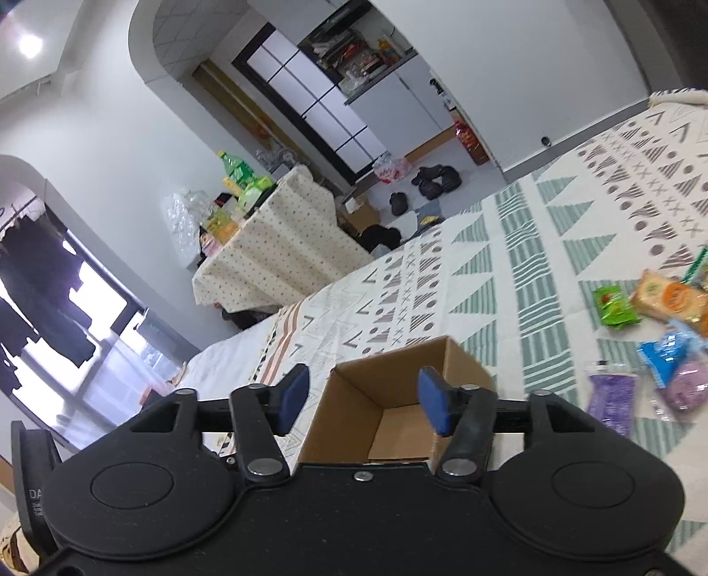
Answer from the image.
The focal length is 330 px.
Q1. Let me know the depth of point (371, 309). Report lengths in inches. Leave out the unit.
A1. 23.7

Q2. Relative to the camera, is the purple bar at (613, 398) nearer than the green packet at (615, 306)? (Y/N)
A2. Y

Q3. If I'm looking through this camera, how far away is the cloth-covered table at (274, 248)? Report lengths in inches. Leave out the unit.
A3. 36.4

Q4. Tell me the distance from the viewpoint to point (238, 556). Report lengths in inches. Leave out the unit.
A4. 1.3

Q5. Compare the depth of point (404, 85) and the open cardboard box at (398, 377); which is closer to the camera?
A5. open cardboard box at (398, 377)

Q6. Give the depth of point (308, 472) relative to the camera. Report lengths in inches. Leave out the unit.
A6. 2.2

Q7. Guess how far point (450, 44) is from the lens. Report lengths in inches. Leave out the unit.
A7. 40.9

